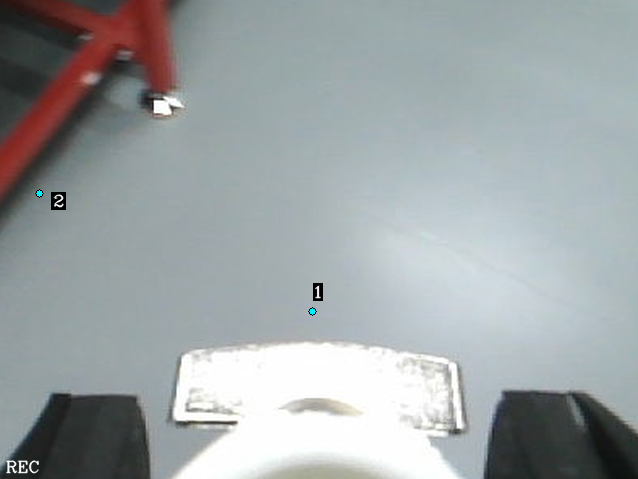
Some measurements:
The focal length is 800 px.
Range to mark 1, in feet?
4.2 feet

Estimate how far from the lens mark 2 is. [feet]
4.5 feet

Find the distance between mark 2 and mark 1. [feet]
1.7 feet

